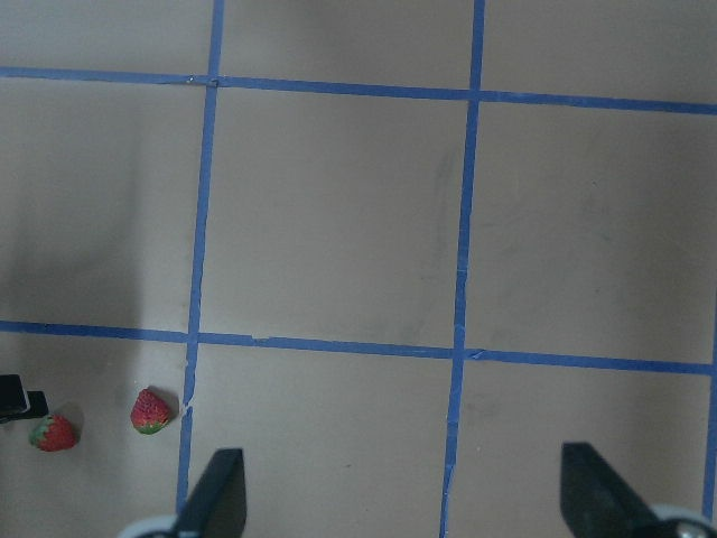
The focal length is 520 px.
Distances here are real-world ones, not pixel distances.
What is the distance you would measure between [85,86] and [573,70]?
1.468 feet

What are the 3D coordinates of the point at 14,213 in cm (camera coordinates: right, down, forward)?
(-32.1, -5.3, 48.1)

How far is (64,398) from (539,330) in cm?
44.2

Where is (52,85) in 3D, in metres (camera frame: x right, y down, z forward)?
(-0.285, -0.171, 0.480)

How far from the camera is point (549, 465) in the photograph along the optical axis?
475 millimetres

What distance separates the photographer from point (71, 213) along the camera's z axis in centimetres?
48.0

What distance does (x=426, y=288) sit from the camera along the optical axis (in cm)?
47.5

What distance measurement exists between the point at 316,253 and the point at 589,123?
27.5cm

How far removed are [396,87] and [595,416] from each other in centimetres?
35.0

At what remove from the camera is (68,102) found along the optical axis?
1.574 ft

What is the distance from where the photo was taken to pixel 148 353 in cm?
47.9

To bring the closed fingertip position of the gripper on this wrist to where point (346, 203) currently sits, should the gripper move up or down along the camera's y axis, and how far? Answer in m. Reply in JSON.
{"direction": "up", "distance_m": 0.119}

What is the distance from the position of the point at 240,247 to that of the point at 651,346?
0.386 meters

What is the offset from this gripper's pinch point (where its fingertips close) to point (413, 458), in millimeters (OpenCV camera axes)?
(37, 115, 316)

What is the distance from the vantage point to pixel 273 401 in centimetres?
47.8

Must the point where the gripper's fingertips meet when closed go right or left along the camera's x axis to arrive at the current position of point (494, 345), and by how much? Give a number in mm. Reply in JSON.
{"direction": "right", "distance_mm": 111}

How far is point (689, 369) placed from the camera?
0.471 m

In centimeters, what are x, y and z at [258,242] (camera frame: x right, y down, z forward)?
(-9.3, -2.6, 47.8)

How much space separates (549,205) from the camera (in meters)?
0.473

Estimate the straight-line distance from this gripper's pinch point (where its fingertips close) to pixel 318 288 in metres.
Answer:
0.323

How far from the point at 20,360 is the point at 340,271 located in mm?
308

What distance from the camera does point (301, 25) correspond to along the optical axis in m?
0.476
